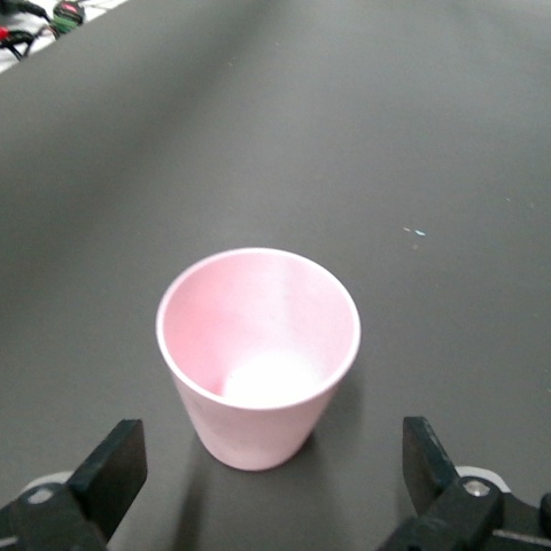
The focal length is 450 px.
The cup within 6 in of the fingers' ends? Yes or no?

Yes

